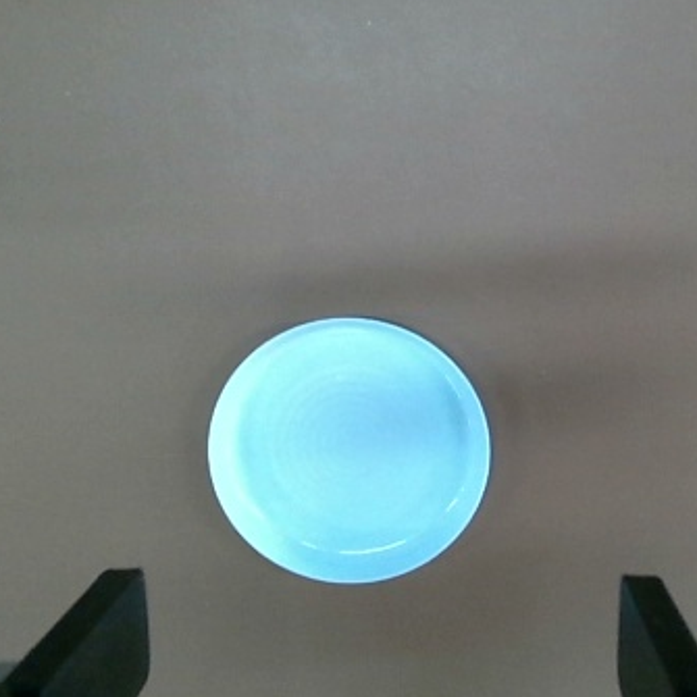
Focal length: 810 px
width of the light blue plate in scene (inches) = 7.3
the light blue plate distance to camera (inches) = 21.4
